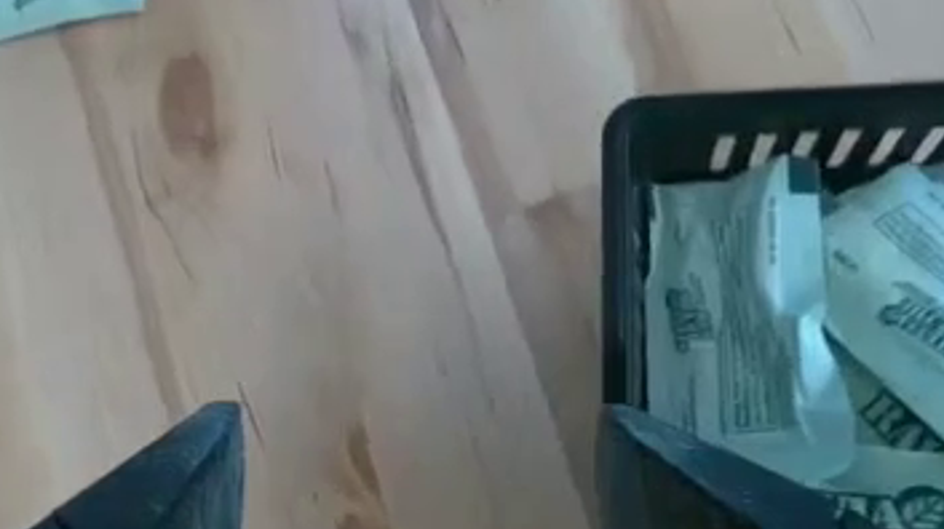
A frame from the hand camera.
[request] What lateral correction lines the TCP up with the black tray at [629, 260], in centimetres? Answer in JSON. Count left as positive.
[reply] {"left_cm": -4}
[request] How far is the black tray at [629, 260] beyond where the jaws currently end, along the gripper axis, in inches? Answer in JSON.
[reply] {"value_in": 2}
